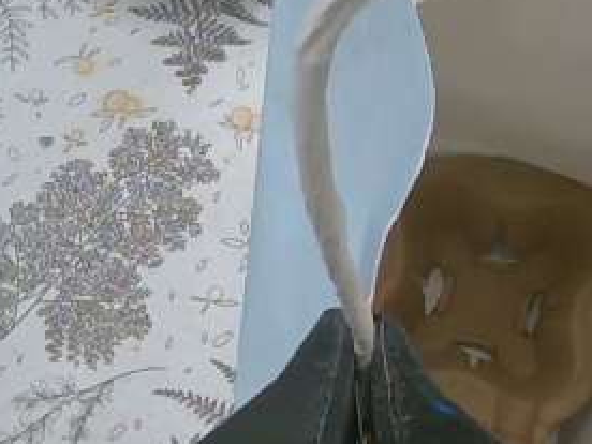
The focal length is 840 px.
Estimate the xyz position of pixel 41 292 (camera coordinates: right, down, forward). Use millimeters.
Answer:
(-113, 32, 386)

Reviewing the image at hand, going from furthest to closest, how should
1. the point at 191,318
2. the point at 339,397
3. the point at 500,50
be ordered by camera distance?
the point at 191,318, the point at 500,50, the point at 339,397

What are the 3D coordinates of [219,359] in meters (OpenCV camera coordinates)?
(-0.033, 0.061, 0.380)

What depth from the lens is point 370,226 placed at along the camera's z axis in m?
0.142

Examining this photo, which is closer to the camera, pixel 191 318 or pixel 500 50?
pixel 500 50

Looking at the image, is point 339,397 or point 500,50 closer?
point 339,397

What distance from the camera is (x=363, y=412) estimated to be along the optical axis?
0.105m

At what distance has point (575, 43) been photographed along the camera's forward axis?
252 mm

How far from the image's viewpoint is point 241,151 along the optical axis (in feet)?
1.330

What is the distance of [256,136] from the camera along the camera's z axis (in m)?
0.407

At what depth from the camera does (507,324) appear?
0.322m

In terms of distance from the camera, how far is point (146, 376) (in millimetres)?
377

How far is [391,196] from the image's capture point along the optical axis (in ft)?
0.458

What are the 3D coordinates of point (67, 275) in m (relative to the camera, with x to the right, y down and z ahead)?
(-0.102, 0.024, 0.388)

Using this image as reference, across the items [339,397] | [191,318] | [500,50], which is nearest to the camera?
[339,397]

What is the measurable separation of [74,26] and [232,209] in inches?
4.74

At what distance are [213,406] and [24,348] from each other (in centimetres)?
8.7

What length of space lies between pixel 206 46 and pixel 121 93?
0.047m

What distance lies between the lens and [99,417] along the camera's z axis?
37.2 centimetres

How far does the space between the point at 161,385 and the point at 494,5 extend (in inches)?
8.79

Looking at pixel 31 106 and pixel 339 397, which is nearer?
pixel 339 397

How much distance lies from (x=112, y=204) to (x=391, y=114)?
271mm

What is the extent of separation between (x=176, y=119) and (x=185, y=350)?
0.110 meters
